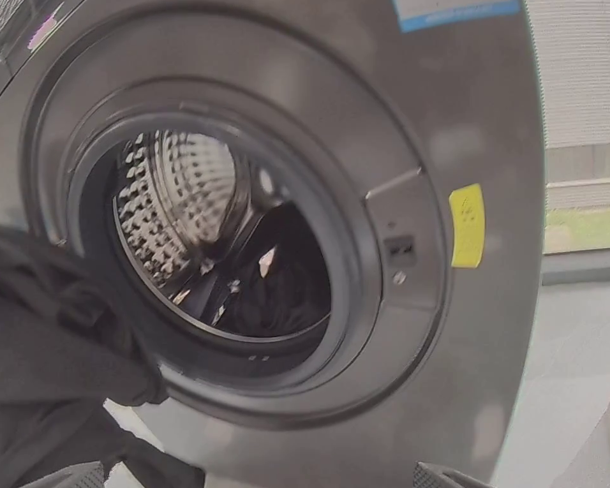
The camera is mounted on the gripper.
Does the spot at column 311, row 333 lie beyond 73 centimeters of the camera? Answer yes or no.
No.
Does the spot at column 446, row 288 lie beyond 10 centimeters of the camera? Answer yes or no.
Yes.
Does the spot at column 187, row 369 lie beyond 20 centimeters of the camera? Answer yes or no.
Yes.
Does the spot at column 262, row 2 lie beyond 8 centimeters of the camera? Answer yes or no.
Yes.
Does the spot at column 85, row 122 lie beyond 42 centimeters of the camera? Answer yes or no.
No.
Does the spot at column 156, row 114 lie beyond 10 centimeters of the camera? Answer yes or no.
Yes.
